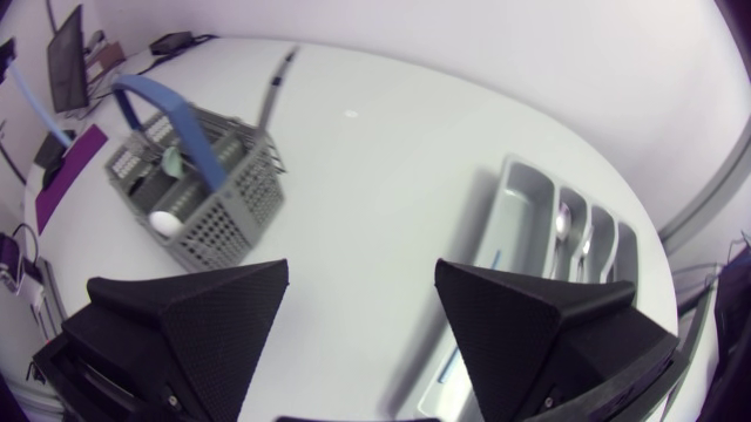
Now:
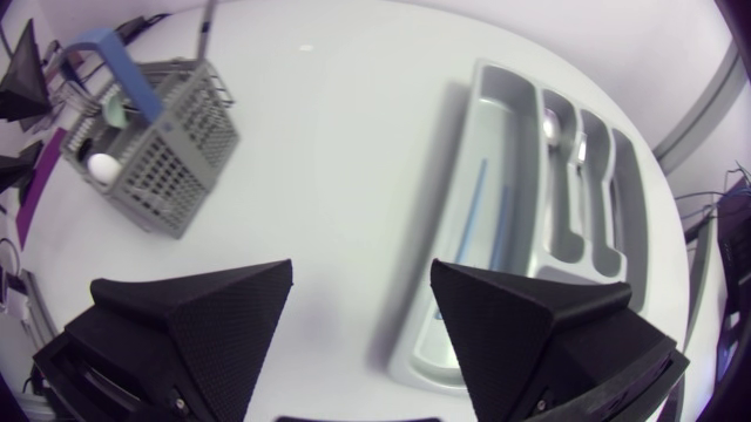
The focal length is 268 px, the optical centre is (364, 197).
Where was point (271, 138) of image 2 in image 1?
[314, 206]
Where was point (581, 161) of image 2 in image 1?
[585, 253]
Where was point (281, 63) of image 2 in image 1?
[326, 126]
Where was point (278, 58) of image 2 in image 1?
[324, 119]
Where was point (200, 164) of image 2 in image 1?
[249, 224]
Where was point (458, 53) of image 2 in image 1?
[490, 136]
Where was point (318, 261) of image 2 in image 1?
[347, 326]
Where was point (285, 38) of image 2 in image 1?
[332, 97]
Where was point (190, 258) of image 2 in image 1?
hidden
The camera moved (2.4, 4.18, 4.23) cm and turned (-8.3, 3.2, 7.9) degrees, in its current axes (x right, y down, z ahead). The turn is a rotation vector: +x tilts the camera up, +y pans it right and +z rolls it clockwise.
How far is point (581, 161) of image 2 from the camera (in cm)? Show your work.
Same point in image 1: (585, 253)
Lens distortion: too large to triangulate
Depth by eye ≈ 26.8 cm
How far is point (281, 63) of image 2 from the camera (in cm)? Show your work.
Same point in image 1: (326, 126)
Lens distortion: too large to triangulate
Depth by eye ≈ 36.8 cm
